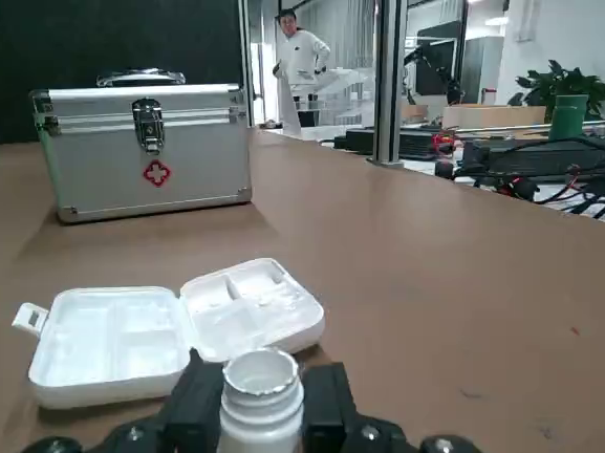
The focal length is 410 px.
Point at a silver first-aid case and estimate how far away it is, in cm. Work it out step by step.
Location: (143, 147)
Opposite edges: (46, 157), (247, 144)
Span in pixels = √((247 - 46)² + (157 - 144)²) = 201 px
True span ≈ 24.1 cm
Distance = focal length × true span / span in pixels = 410 × 24.1 / 201 = 49.2 cm
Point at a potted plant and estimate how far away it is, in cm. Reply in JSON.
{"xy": [566, 100], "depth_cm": 82.7}
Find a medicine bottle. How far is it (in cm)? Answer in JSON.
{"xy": [259, 421], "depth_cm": 11.9}
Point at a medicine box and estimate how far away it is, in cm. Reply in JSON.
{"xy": [174, 330], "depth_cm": 24.6}
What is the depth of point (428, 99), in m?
5.134
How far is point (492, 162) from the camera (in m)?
0.654
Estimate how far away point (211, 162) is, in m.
0.532
